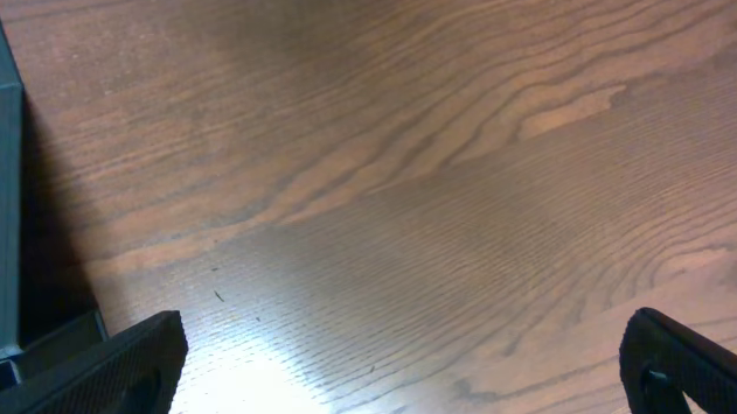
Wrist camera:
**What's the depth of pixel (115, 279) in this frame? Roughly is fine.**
28 cm, roughly.

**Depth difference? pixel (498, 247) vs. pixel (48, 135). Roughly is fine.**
That's about 7 cm.

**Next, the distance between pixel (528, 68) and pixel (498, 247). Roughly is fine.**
Looks like 16 cm.

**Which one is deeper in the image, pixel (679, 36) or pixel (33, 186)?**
pixel (679, 36)

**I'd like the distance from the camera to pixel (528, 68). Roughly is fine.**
Looks like 34 cm.

